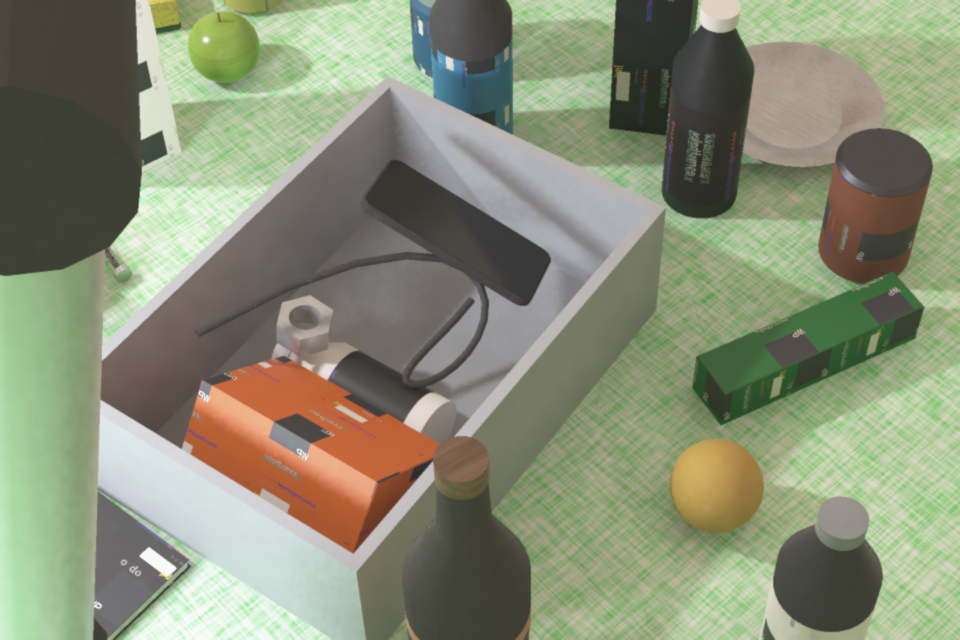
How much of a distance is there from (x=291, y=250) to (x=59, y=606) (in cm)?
54.9

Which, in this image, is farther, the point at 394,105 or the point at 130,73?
the point at 394,105

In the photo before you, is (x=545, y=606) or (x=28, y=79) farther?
(x=545, y=606)

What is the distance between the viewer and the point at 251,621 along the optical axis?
1183 mm

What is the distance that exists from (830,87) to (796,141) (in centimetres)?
7.6

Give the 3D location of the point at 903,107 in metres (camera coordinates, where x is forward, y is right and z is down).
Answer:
(1.499, 0.375, -0.188)

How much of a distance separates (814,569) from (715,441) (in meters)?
0.20

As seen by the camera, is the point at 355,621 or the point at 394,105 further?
the point at 394,105

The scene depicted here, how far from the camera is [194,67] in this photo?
4.987 ft

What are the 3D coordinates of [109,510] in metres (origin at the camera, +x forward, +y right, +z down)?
(1.231, -0.270, 0.139)

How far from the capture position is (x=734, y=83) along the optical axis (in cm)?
130.9

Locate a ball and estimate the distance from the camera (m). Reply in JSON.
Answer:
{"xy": [716, 485], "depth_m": 1.175}

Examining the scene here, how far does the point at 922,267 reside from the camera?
4.525 ft

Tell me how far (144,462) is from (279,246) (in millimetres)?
232

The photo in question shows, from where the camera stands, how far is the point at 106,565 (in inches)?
47.32

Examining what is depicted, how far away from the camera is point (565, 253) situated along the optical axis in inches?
53.58

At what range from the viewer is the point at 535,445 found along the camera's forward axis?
1253 mm

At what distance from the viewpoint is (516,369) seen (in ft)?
3.83
